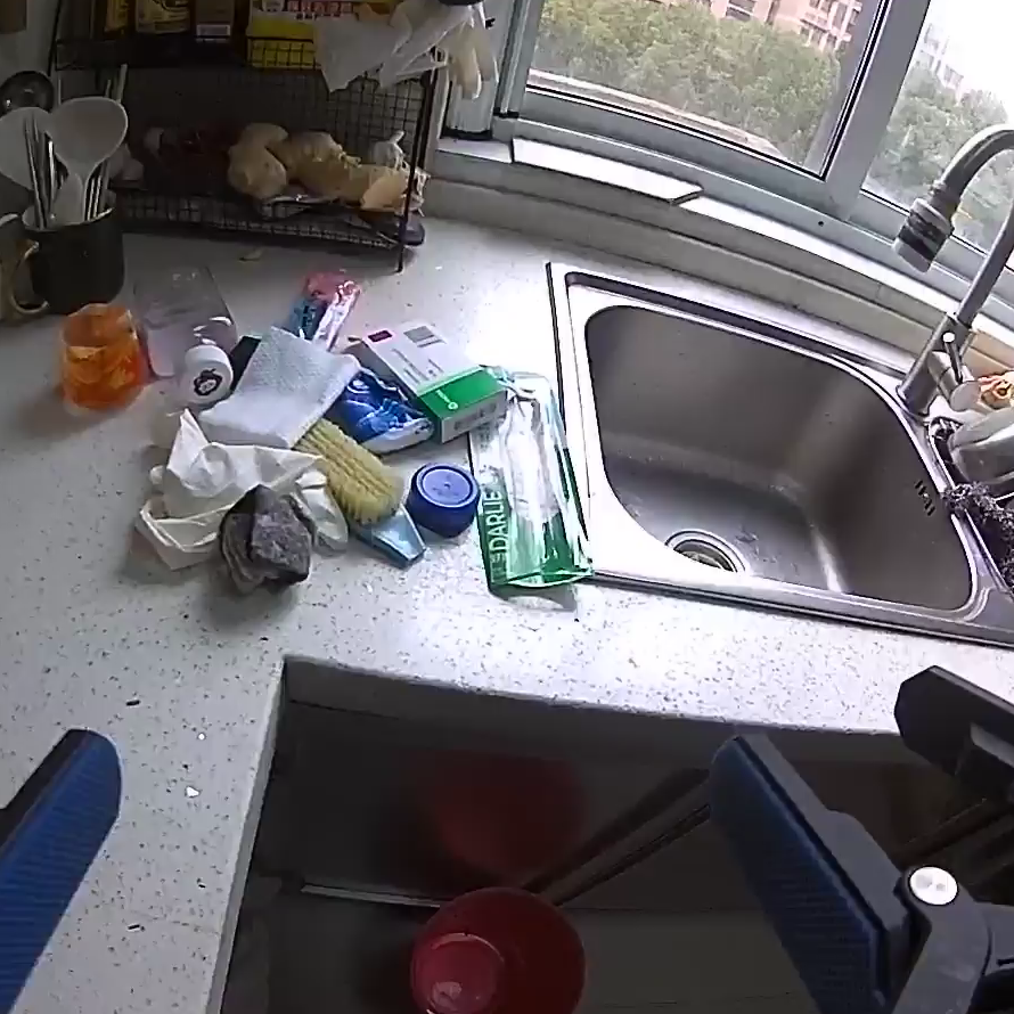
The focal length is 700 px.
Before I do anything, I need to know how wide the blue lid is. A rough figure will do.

4 cm

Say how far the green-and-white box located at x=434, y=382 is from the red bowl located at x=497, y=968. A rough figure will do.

83 cm

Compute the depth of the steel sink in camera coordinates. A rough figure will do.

75 cm

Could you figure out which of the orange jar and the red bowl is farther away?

the red bowl

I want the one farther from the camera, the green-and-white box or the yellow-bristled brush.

the green-and-white box

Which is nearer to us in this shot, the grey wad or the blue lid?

the grey wad

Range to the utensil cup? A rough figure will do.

48 cm

